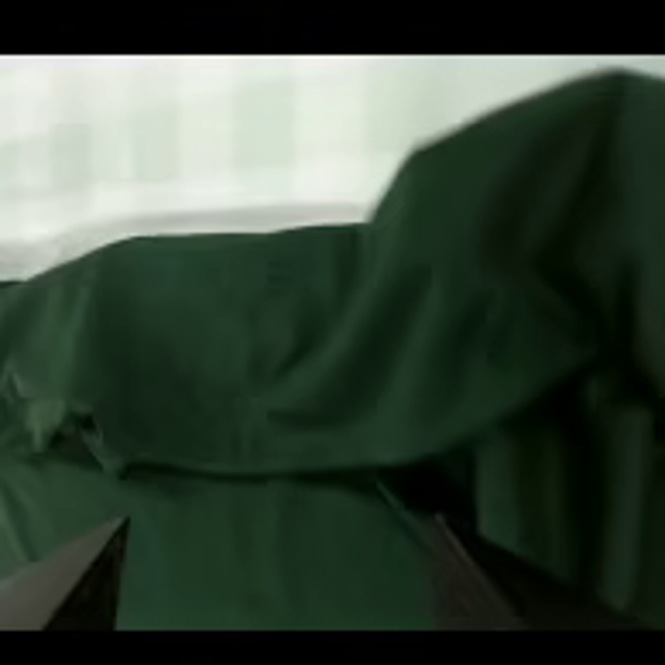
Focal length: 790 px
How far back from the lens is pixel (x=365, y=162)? Approx. 0.341 meters.
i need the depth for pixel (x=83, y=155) Approx. 0.462 meters.
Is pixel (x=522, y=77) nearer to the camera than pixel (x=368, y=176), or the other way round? Pixel (x=522, y=77).
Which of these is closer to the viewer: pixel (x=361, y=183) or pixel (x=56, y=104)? Pixel (x=361, y=183).
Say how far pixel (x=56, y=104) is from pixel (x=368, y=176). Approx. 0.237 meters.
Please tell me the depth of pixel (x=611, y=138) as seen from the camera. Approx. 0.270 meters.
